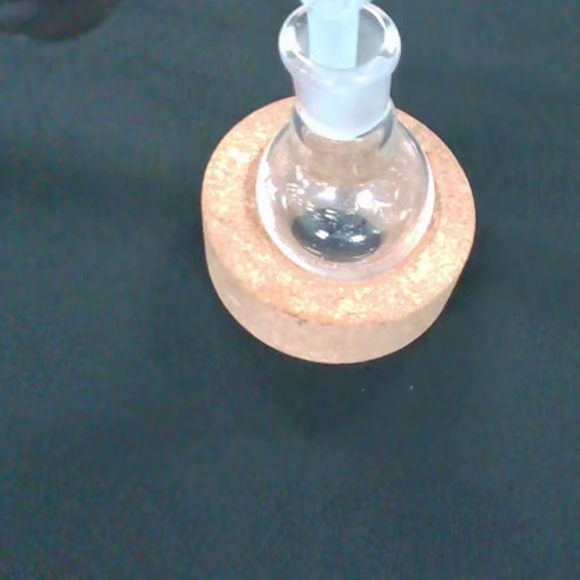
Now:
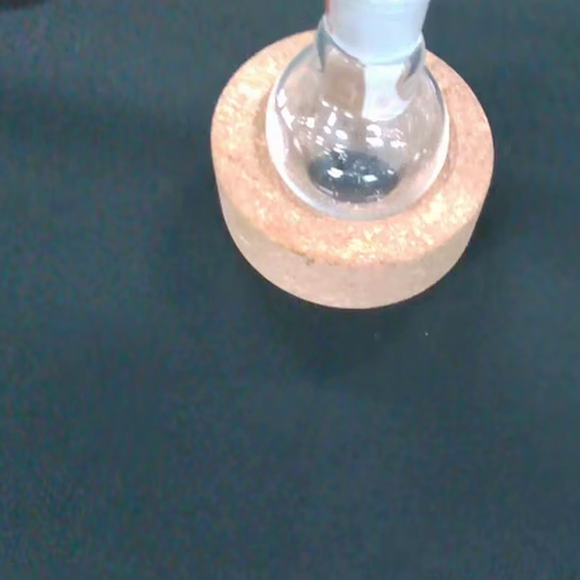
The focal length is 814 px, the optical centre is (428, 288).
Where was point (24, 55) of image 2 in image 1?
[5, 113]
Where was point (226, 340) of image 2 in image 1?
[215, 397]
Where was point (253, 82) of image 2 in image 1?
[241, 146]
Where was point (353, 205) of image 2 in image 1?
[342, 265]
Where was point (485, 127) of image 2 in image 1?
[467, 189]
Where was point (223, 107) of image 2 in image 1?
[213, 171]
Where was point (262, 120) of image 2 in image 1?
[252, 184]
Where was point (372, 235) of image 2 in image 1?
[362, 296]
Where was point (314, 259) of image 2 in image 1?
[307, 320]
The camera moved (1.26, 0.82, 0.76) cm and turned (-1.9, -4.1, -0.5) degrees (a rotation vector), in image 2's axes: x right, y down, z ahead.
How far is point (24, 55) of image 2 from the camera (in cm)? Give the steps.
In image 1: (5, 113)
Lens distortion: small
Without the rotation = (5, 113) rotated by (1.9, 4.1, 0.5) degrees = (75, 88)
Disparity in x = 75 - 24 = 51 px
Pixels from centre = 75 - 428 = -353 px
Depth = (focal length * move right - pixels from centre * move ahead) / disparity = (814 * 1.26 - (-353) * 0.76) / 51 = (1025.64 - (-268.28)) / 51 = 1293.92 / 51 = 25.4 cm
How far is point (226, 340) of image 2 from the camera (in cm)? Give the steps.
In image 1: (215, 397)
Lens distortion: small
Without the rotation = (215, 397) rotated by (1.9, 4.1, 0.5) degrees = (276, 367)
Disparity in x = 276 - 226 = 50 px
Pixels from centre = 276 - 428 = -152 px
Depth = (focal length * move right - pixels from centre * move ahead) / disparity = (814 * 1.26 - (-152) * 0.76) / 50 = (1025.64 - (-115.52)) / 50 = 1141.16 / 50 = 22.8 cm
